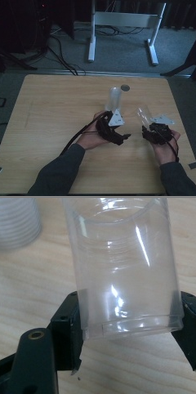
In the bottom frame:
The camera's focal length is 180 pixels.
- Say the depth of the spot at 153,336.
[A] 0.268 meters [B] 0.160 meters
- [B]
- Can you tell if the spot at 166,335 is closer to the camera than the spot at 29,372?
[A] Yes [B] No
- [B]
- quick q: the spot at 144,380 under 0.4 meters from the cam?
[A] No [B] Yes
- [B]
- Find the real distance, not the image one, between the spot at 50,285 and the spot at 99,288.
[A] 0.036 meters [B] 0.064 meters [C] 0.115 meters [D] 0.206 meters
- [C]
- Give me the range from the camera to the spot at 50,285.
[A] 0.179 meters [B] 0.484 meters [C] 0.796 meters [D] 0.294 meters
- [A]
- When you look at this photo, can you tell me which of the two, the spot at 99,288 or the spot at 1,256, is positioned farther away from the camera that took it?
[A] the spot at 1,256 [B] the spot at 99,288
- [A]
